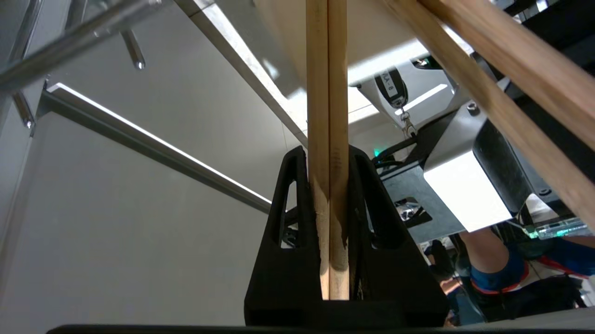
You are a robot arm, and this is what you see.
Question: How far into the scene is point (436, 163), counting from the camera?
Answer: 28.8 cm

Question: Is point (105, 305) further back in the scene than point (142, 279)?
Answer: no

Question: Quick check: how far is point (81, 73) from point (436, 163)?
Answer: 41.6 cm

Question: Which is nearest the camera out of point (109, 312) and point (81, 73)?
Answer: point (109, 312)

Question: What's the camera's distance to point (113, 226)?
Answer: 31.2 cm

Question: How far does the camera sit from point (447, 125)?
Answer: 30.0 cm

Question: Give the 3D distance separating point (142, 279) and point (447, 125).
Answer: 35.1 cm

